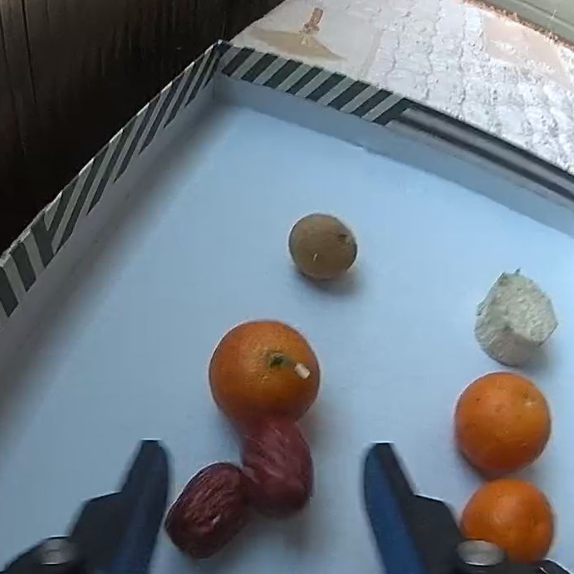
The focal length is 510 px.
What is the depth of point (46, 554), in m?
0.075
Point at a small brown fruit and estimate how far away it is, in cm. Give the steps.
Location: (322, 247)
Opposite edges: (303, 218), (340, 274)
Apparent span = √((340 − 303)² + (274 − 218)²) = 67 px
Physical span ≈ 2.5 cm
Distance from the camera = focal length × physical span / apparent span = 510 × 2.5 / 67 = 19.0 cm
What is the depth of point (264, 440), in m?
0.120
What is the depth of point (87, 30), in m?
0.328
